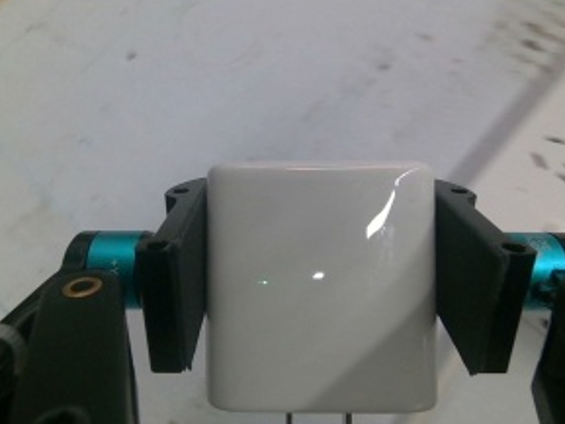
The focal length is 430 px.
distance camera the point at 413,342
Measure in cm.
It's 8.7 centimetres away.
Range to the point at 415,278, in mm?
Looks like 88 millimetres.
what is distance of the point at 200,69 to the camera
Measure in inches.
Roughly 9.7 inches from the viewpoint.
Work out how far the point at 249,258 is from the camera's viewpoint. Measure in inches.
I'd estimate 3.5 inches.
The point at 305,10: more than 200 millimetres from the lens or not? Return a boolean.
true
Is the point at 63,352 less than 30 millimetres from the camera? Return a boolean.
false
